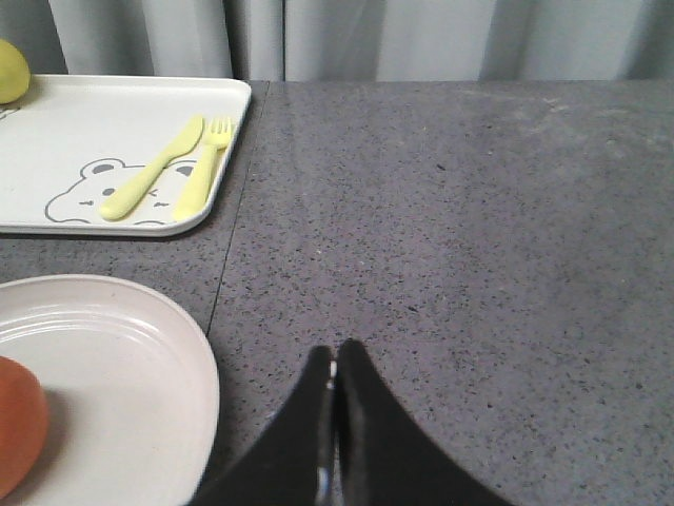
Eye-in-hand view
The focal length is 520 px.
Estimate depth: the point at (614, 278).
346 mm
Tell me the distance between the camera and the point at (399, 140).
494 mm
Find out if the point at (408, 273) is farther than 800 mm from the camera
Write 1 for yes and 0 for no.
0
Estimate depth: the point at (92, 93).
561 mm
What is the Euclidean distance between the point at (399, 140) and the point at (408, 273)?
187 mm
Which of the point at (326, 315) and the point at (281, 433) is at the front, depth-wise?
the point at (281, 433)
how far away is the point at (593, 323) from the camera in this shot
316 mm
